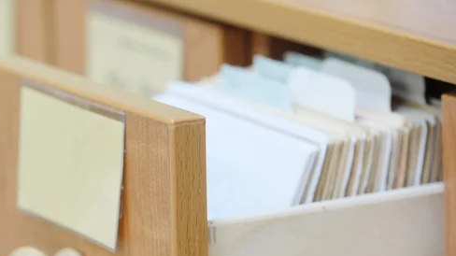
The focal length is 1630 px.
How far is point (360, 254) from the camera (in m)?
0.743
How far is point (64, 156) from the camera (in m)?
0.759
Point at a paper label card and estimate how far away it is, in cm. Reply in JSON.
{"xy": [71, 164], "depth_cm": 75.4}
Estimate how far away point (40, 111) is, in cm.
77.0
